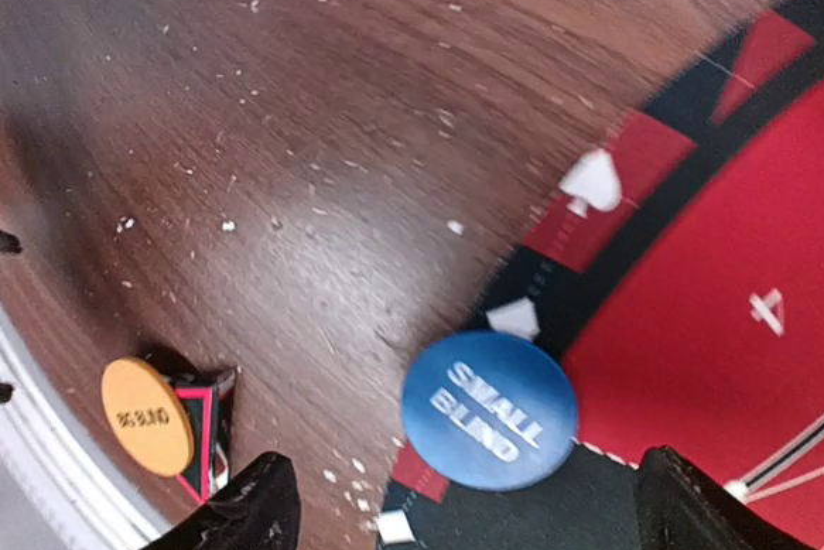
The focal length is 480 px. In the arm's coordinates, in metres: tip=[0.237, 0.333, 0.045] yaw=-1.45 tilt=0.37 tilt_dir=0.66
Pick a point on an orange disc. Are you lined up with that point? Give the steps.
Orange disc: at (146, 414)
Where the gripper would land: (487, 420)
Error right in the image ≈ -0.124 m
Error up in the image ≈ -0.016 m
Image right, in the arm's axes = (cos(yaw), sin(yaw)) = (cos(-1.45), sin(-1.45)) = (0.121, -0.993)
Image up, in the arm's axes = (-sin(yaw), cos(yaw)) = (0.993, 0.121)
Move = error right * image right + error up * image up = -0.124 * (0.121, -0.993) + (-0.016) * (0.993, 0.121) = (-0.031, 0.121) m
Goal = tip + move = (0.237, 0.333) + (-0.031, 0.121) = (0.206, 0.454) m
Distance to move = sqrt((-0.031)^2 + 0.121^2) = 0.125 m
Lined up (within 0.02 m)? 0.125 >= 0.02, so no
